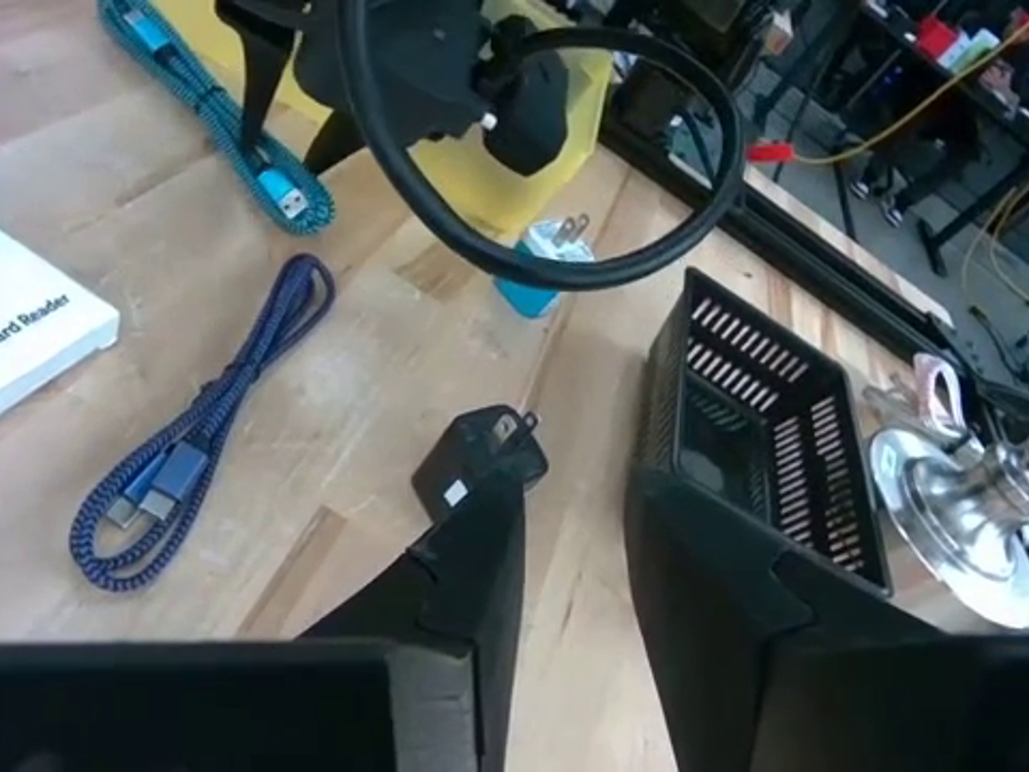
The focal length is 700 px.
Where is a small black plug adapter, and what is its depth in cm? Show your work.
Position in the image: (489, 442)
Edge pixels: (413, 481), (534, 437)
Apparent size = √((534 - 413)² + (481 - 437)²) = 129 px
Actual size ≈ 4.9 cm
Distance = focal length · actual size / apparent size = 700 · 4.9 / 129 = 26.6 cm
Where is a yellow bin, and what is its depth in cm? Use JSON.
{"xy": [498, 200], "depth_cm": 40.1}
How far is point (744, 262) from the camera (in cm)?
54.7
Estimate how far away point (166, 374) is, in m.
0.24
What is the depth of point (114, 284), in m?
0.25
